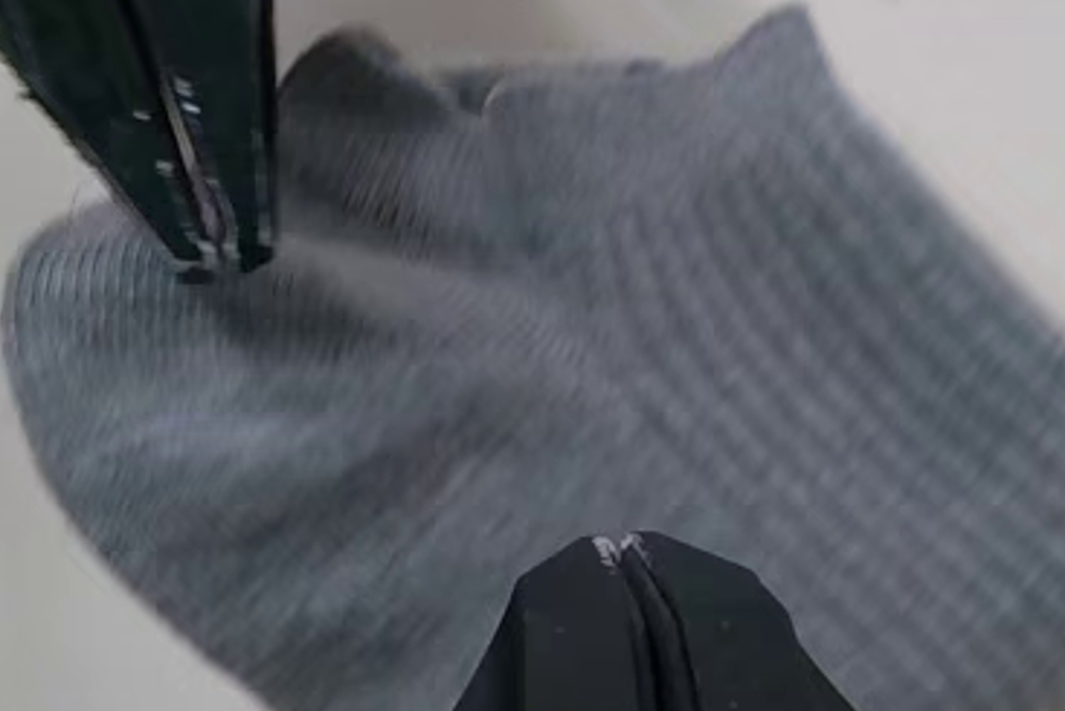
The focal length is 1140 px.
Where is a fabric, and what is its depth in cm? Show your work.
Location: (570, 300)
Endpoints: (276, 706), (907, 171)
Size in the image = √((907 − 276)² + (706 − 171)²) = 827 px
Real size ≈ 9.2 cm
Distance from the camera = focal length × real size ÷ size in the image = 1140 × 9.2 ÷ 827 = 12.7 cm
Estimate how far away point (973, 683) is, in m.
0.11
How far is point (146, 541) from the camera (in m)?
0.12
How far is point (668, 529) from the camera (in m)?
0.12
